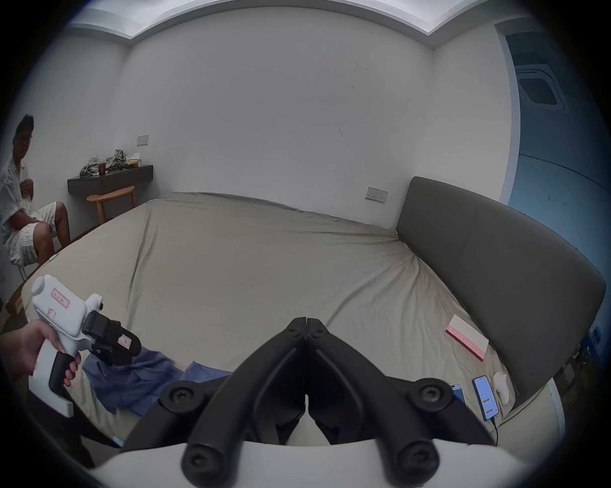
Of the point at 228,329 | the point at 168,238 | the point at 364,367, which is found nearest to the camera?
the point at 364,367

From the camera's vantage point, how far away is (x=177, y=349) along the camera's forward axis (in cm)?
29.2

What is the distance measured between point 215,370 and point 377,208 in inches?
57.84

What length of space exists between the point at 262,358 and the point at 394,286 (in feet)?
2.440

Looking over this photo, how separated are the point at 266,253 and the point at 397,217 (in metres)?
1.210

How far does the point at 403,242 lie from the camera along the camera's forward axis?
4.120ft

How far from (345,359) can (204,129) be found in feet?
5.336

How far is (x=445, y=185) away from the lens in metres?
0.860

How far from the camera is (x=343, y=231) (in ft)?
3.772

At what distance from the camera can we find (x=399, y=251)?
1.045 m

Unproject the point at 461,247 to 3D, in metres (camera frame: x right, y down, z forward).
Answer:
(0.787, 0.014, 0.689)

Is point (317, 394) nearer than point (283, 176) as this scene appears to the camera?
Yes

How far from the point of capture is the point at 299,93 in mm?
1011

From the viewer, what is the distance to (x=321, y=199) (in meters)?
1.372

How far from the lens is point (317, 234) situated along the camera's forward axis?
1009 mm

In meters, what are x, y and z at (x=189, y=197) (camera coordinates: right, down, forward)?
(-0.914, -0.373, 1.214)

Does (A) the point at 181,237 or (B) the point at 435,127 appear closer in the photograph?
(A) the point at 181,237

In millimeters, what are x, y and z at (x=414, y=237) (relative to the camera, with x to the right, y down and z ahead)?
(771, -50, 1129)

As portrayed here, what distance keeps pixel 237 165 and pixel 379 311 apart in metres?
1.330

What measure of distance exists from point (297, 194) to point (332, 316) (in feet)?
3.452

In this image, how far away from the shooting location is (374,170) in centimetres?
126.0

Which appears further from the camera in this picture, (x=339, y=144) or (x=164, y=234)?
(x=339, y=144)

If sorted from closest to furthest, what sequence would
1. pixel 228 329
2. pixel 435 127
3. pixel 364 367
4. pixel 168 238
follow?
pixel 364 367 → pixel 228 329 → pixel 168 238 → pixel 435 127
